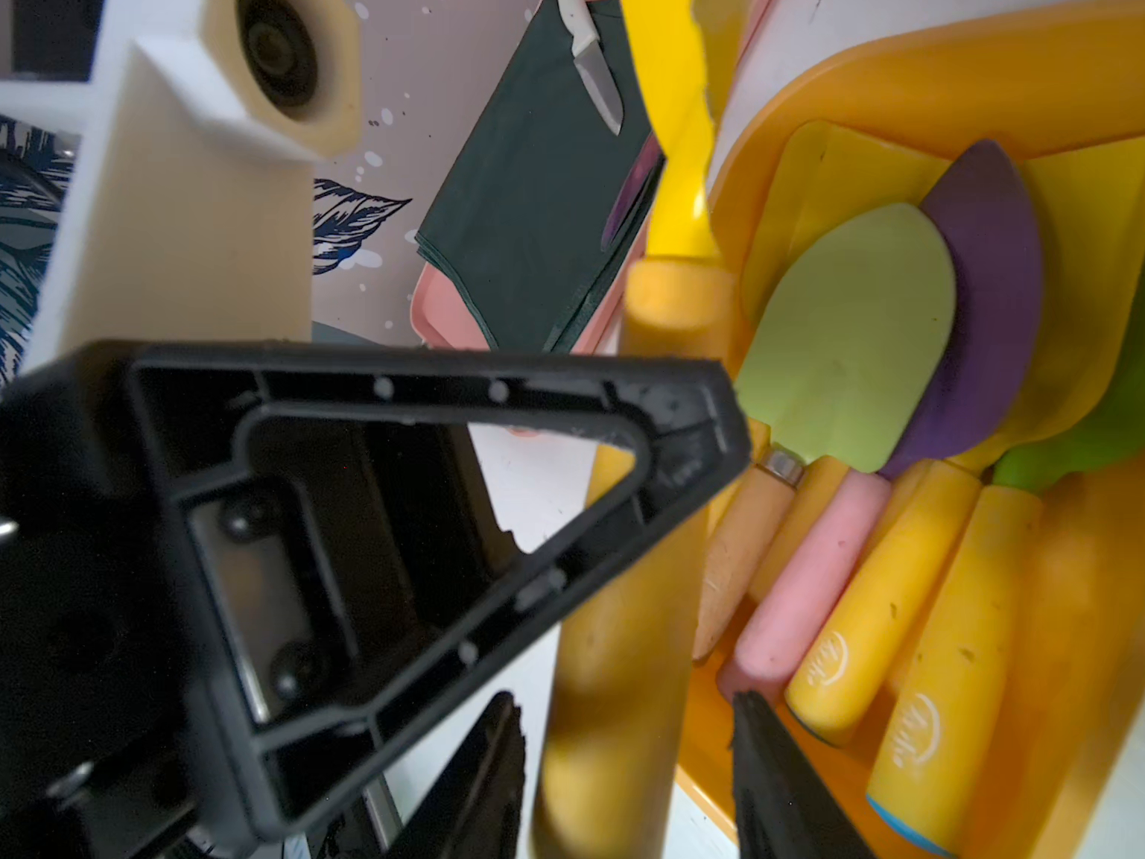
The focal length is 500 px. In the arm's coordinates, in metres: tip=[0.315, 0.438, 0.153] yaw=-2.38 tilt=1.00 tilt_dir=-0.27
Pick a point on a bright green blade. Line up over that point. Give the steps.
Bright green blade: pixel (844, 354)
Going straight down, the gripper lands at: (620, 717)
Gap right in the picture ≈ 0.024 m
Gap up in the picture ≈ 0.110 m
Picture right, in the arm's axes = (cos(yaw), sin(yaw)) = (cos(-2.38), sin(-2.38)) = (-0.724, -0.690)
Picture up, in the arm's axes = (-sin(yaw), cos(yaw)) = (0.690, -0.724)
Move = gap right × picture right + gap up × picture up = 0.024 × (-0.724, -0.690) + 0.110 × (0.690, -0.724) = (0.059, -0.096) m
Goal = tip + move = (0.315, 0.438) + (0.059, -0.096) = (0.374, 0.342) m
Length of the move = √(0.059² + (-0.096)²) = 0.113 m
Already lined up (within 0.02 m)? 0.113 ≥ 0.02, so no
